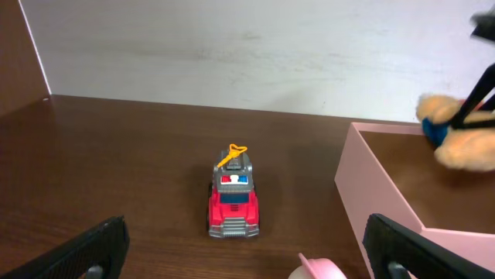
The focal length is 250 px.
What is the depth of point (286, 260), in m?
0.273
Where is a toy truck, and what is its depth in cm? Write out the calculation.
Pixel: (233, 219)
Edges: (230, 145), (233, 236)
Size in pixels = √((233 − 230)² + (236 − 145)²) = 91 px
Real size ≈ 10.6 cm
Distance = focal length × real size ÷ size in pixels = 250 × 10.6 ÷ 91 = 29.1 cm
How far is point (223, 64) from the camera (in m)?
0.589
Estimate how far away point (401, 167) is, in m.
0.366
